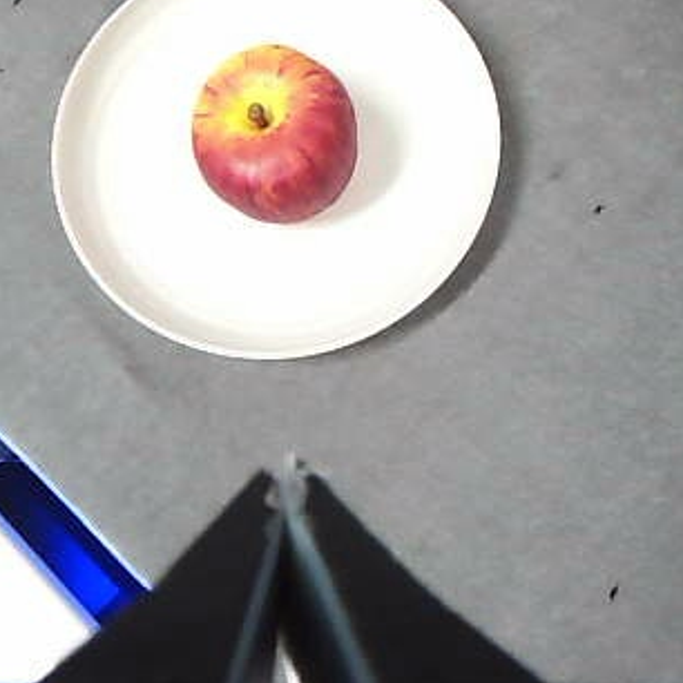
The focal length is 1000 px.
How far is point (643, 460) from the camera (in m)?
0.420
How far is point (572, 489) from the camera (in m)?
0.420
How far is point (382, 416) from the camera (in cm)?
43.5
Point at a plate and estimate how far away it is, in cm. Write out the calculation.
Pixel: (414, 213)
Endpoints: (52, 151), (501, 151)
Size in pixels = 501 - 52 = 449 px
Physical size ≈ 20.2 cm
Distance = focal length * physical size / size in pixels = 1000 * 20.2 / 449 = 45.0 cm
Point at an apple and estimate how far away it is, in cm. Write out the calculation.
Pixel: (275, 135)
Endpoints: (274, 45), (274, 222)
Size in pixels = 222 - 45 = 177 px
Physical size ≈ 7.3 cm
Distance = focal length * physical size / size in pixels = 1000 * 7.3 / 177 = 41.2 cm
